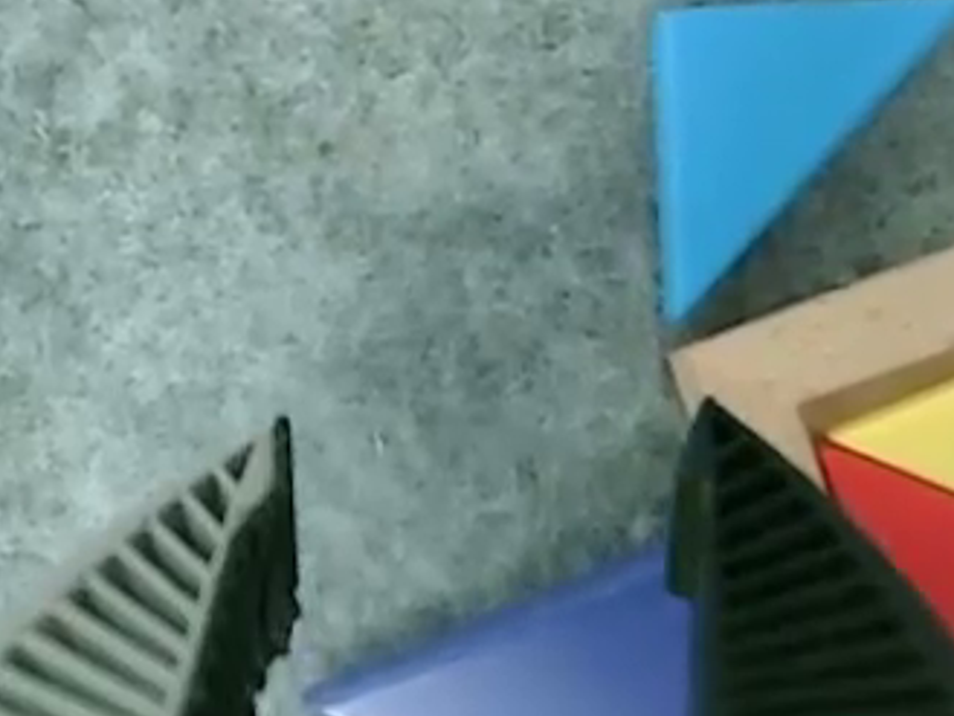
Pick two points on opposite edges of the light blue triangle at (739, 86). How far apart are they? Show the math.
True size ≈ 2.5 cm
Opposite edges: (659, 13), (823, 163)
Size in pixels = √((823 - 659)² + (163 - 13)²) = 222 px
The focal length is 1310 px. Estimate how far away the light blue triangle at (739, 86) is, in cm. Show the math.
Distance = focal length · true size / size in pixels = 1310 · 2.5 / 222 = 14.8 cm
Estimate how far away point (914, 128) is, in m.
0.155
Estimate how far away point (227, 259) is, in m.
0.161
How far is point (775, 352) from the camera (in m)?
0.140
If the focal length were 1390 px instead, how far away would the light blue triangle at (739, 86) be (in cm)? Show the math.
Distance = focal length · true size / size in pixels = 1390 · 2.5 / 222 = 15.7 cm
